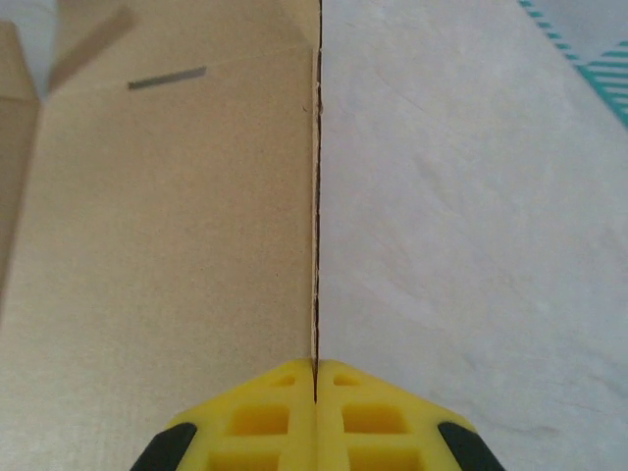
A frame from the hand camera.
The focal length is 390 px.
Range to the point at [184, 29], in m? A rough figure will do. Just the number.
0.18
Range to the point at [196, 268], in m? A rough figure will do. Just the number.
0.15
Range to the point at [515, 144], in m? A rough figure will do. Just the number.
0.28
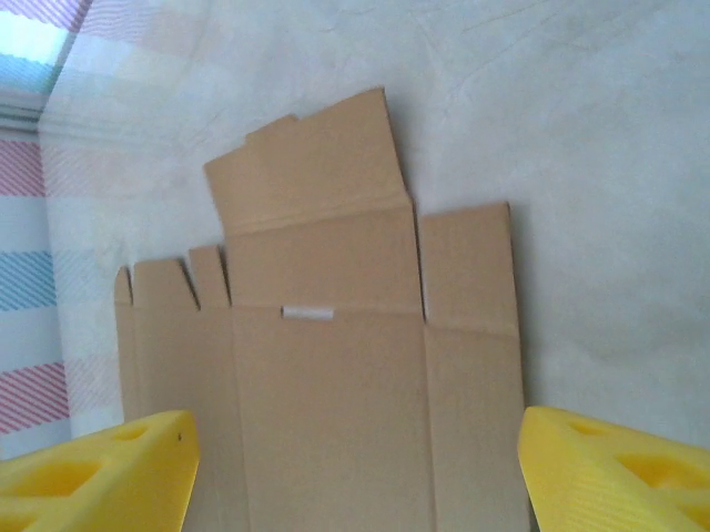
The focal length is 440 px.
Range to the point at [94, 142], in m? A rough figure will do. Just the number.
0.44
Range to the point at [312, 320], in m? A rough figure will do. Just the number.
0.21
Range to the point at [507, 114], in m? A rough figure will do. Just the number.
0.13
